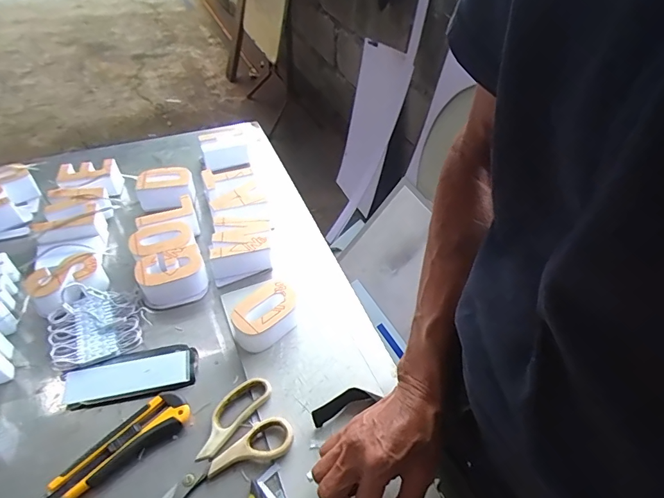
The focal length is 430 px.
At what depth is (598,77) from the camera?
253mm

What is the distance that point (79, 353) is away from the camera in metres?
0.504

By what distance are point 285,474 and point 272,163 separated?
0.562m

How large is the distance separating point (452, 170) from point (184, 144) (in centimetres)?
60.6

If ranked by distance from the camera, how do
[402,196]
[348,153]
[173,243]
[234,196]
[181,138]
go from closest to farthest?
1. [173,243]
2. [234,196]
3. [181,138]
4. [402,196]
5. [348,153]

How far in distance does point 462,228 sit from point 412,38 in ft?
3.948

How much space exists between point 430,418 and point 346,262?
1.174 m

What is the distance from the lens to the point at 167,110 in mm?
2376

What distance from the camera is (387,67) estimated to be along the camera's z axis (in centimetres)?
166.4

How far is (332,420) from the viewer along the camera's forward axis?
0.465m

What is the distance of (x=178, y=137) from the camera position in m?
0.855

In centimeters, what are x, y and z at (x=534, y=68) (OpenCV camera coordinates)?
(12.3, -11.0, 26.1)

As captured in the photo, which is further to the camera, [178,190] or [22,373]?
[178,190]

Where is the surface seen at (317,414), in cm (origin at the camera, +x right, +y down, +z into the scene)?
(-1.6, 17.6, 45.6)

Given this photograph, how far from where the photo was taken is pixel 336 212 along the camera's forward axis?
1953mm

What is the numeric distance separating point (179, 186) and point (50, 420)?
0.366 m

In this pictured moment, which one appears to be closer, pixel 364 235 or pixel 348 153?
pixel 364 235

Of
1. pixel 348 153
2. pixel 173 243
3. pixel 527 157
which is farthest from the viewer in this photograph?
pixel 348 153

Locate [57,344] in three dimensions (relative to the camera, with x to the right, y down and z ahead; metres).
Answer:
(-0.327, 0.114, 0.510)

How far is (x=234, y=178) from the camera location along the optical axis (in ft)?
2.290

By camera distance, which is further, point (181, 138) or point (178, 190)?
point (181, 138)

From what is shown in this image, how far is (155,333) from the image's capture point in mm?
537

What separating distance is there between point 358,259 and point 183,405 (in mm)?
1122
